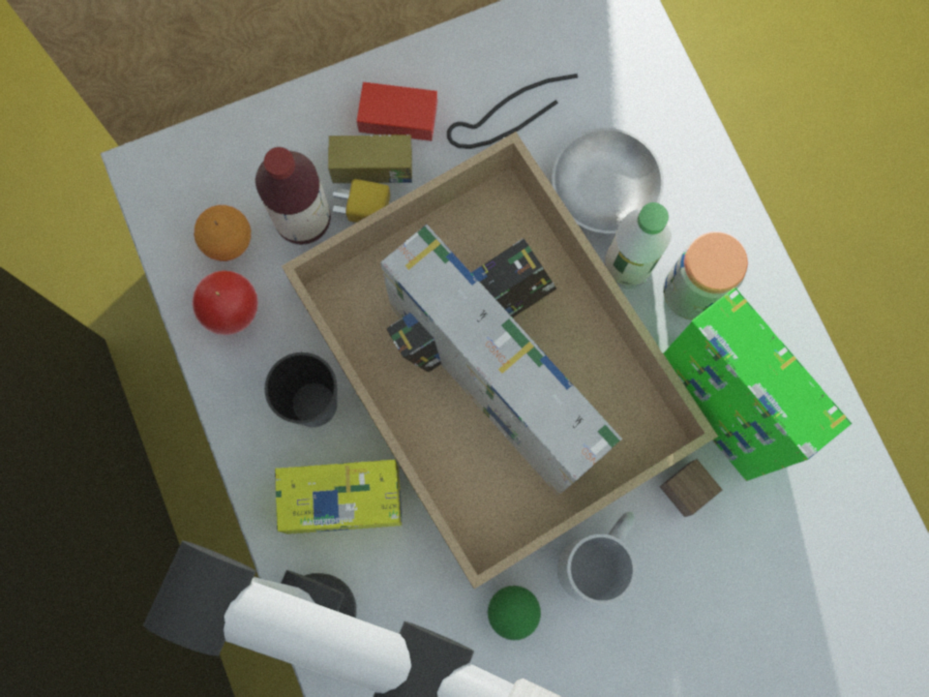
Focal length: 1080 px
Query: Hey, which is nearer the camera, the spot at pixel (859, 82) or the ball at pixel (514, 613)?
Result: the ball at pixel (514, 613)
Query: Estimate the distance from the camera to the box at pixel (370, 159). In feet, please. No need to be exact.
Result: 4 feet
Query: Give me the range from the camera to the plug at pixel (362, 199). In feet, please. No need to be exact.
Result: 4 feet
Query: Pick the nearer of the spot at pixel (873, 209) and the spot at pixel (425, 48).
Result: the spot at pixel (425, 48)
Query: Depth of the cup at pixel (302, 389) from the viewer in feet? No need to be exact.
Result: 4 feet
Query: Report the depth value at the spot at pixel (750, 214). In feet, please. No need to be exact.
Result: 4 feet
